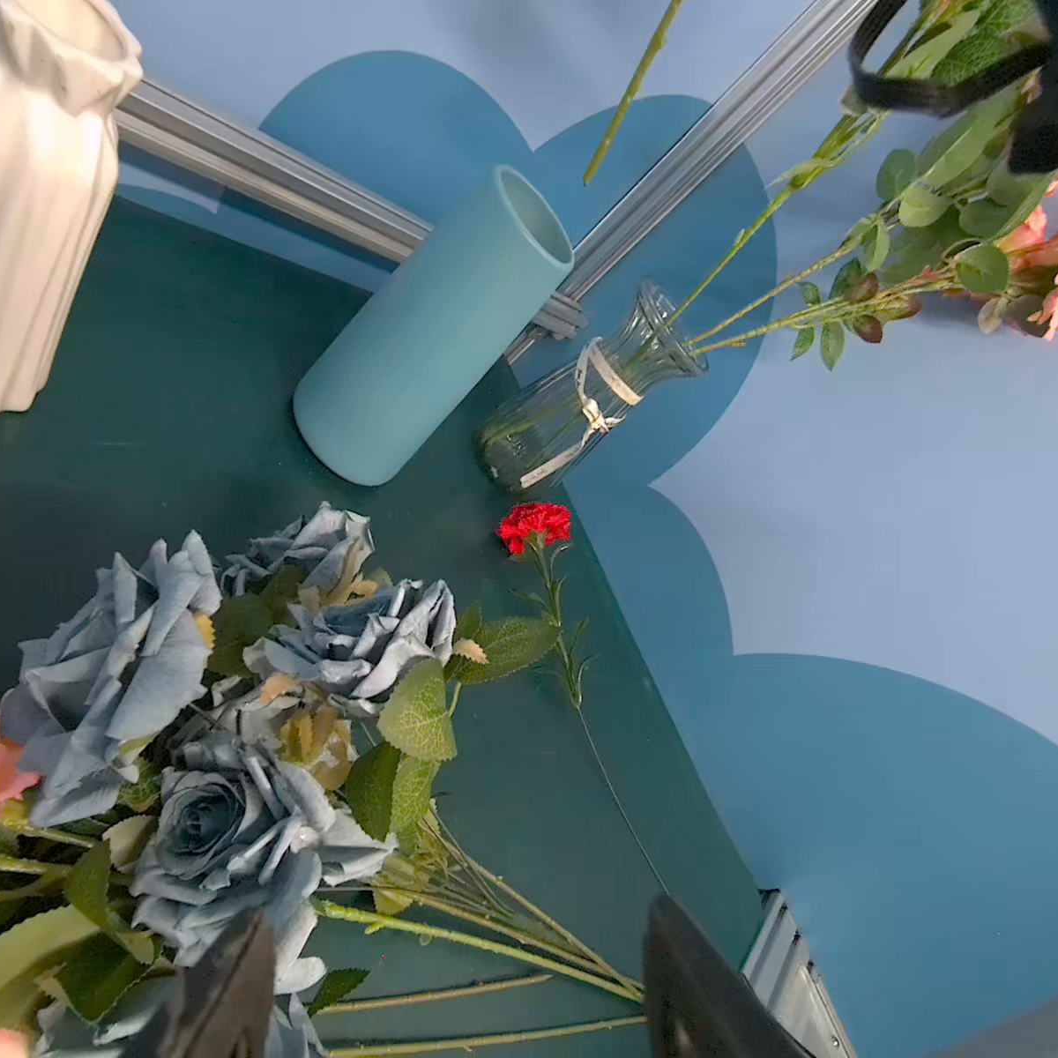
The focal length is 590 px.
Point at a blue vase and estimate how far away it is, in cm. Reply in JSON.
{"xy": [462, 295], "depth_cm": 34.9}
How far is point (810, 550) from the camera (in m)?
0.605
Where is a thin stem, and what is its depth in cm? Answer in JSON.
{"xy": [514, 982], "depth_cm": 37.3}
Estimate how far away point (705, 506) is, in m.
0.665
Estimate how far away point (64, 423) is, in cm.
31.6
